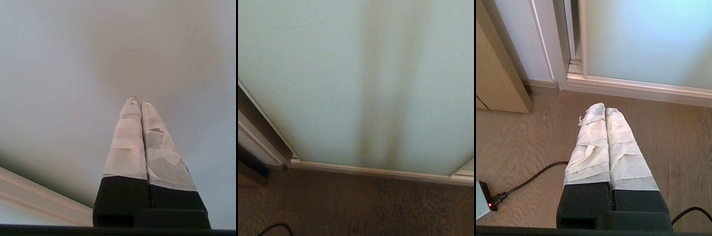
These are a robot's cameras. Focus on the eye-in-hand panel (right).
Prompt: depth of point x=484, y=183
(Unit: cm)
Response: 65.3

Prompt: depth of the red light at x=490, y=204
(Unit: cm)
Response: 61.1

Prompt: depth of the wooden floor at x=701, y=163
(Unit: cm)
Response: 72.7

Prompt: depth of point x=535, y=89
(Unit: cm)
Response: 80.0

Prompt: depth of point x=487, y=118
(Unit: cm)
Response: 76.8

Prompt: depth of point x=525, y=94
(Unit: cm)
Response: 70.0

